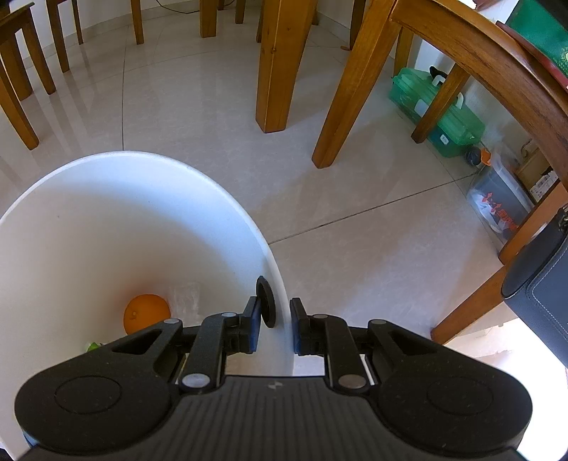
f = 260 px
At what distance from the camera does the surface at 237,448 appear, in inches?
Approximately 1.7 inches.

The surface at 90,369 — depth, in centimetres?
Close to 6.1 centimetres.

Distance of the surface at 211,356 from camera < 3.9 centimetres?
no

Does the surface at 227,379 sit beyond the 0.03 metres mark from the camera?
yes

